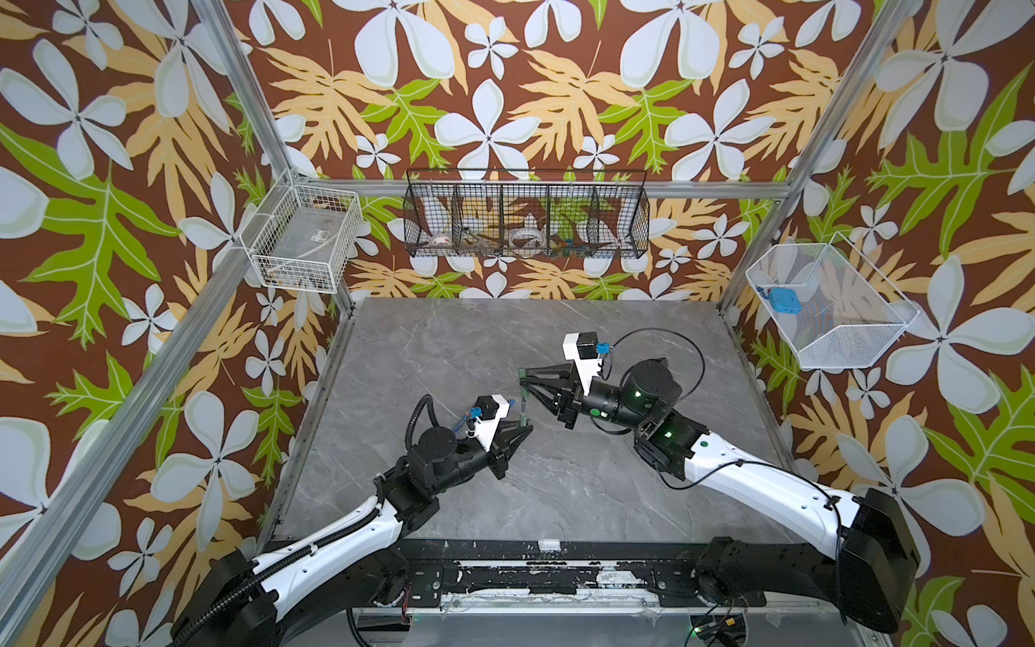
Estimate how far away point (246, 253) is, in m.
0.750
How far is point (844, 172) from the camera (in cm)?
81.2
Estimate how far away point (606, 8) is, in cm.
69.8
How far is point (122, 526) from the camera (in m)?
0.536
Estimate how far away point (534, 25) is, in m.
0.713
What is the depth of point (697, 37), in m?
0.731
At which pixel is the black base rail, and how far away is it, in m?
(446, 573), 0.770 m
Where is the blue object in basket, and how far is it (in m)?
(783, 298), 0.873 m
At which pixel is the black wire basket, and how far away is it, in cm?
(457, 214), 99.1 cm
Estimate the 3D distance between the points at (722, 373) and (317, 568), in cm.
102.7
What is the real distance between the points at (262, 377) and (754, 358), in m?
1.264
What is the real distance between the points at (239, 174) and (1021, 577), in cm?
139.3
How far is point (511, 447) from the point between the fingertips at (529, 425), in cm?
5.1
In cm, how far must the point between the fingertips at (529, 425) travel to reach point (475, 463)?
13.1
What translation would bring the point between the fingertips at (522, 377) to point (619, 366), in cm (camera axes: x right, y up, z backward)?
13.9, 2.2, 7.4
